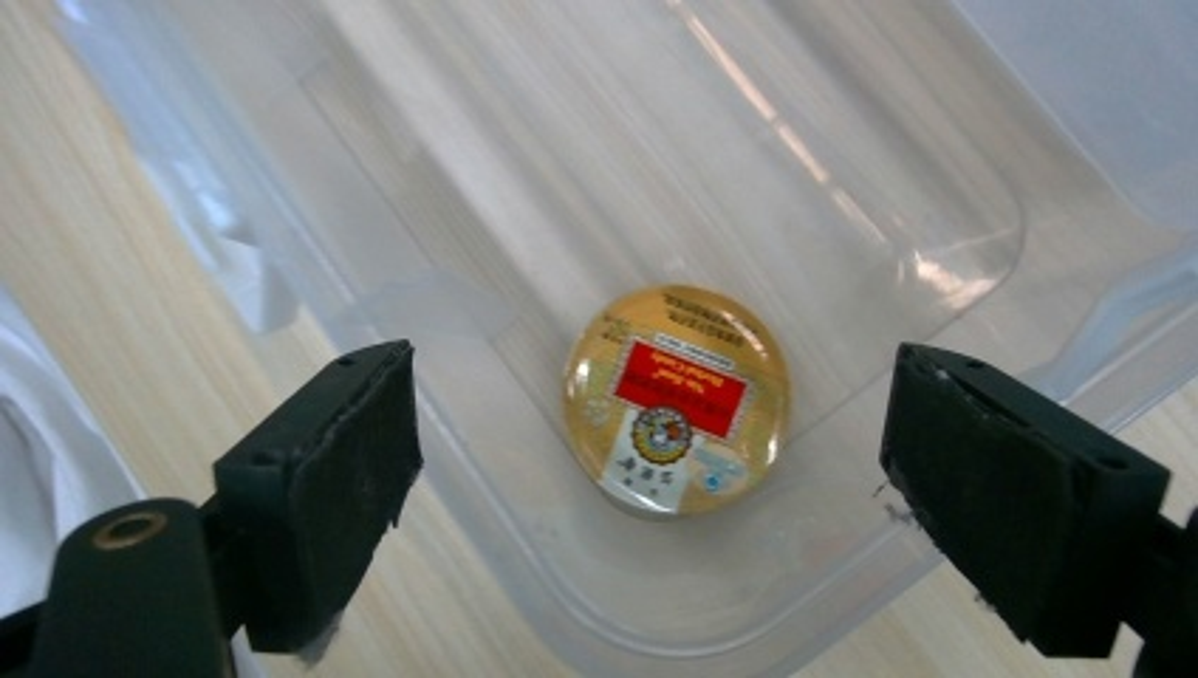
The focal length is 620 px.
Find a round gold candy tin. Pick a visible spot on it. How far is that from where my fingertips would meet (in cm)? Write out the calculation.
Where the fingertips would meet: at (646, 374), depth ~ 11.2 cm
Round gold candy tin: at (676, 371), depth ~ 18.7 cm
Forward = object depth - fingertip depth = 18.7 - 11.2 = 7.5 cm
Right of the fingertips ~ 1.5 cm
Down from the fingertips ~ 0.4 cm
Straight-line distance = sqrt(forward**2 + right**2 + down**2) = sqrt(7.5**2 + 1.5**2 + 0.4**2) = 7.7 cm
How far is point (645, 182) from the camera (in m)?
0.218
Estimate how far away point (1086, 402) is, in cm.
20.4
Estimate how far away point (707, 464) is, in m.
0.186
